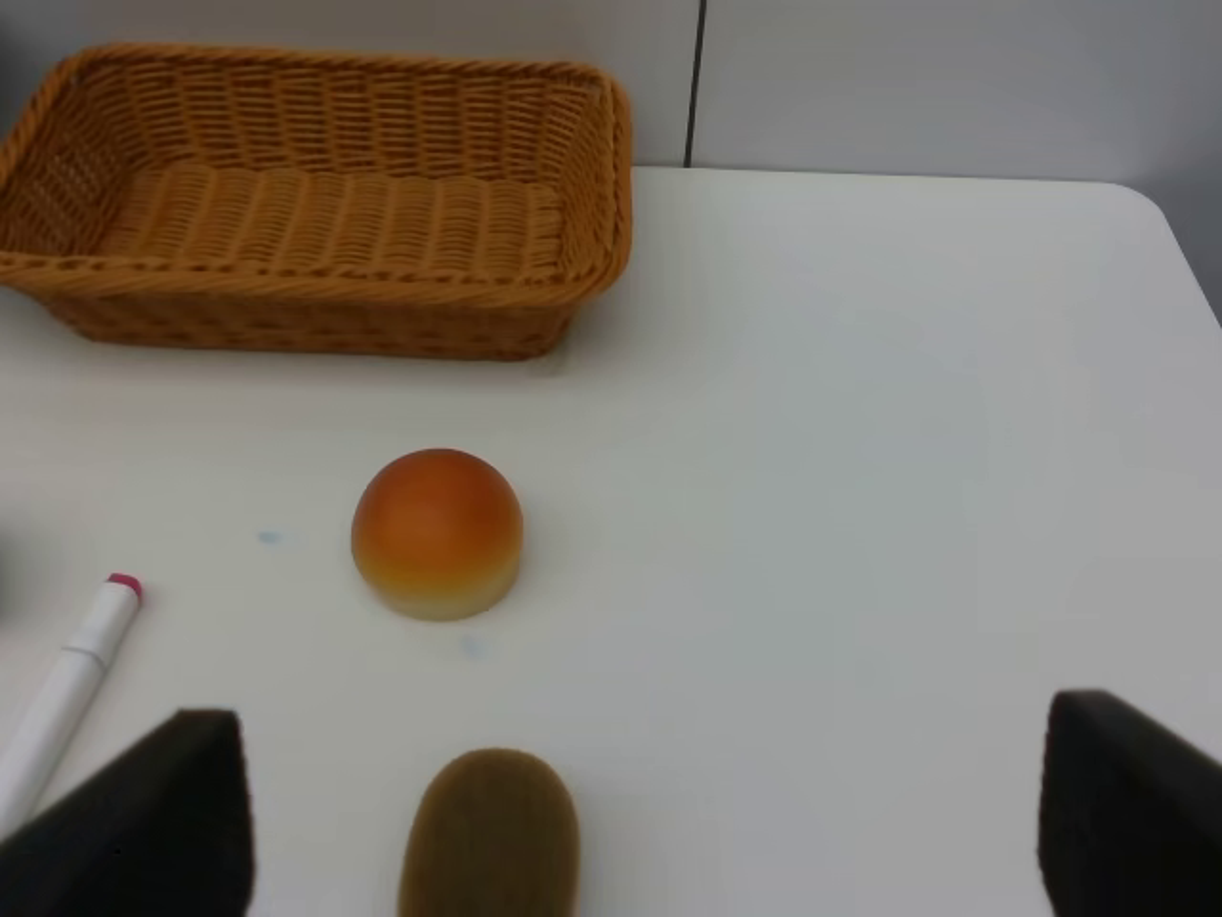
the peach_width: 6 cm.
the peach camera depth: 43 cm.
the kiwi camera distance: 35 cm.
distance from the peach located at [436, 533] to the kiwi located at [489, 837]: 12 cm.
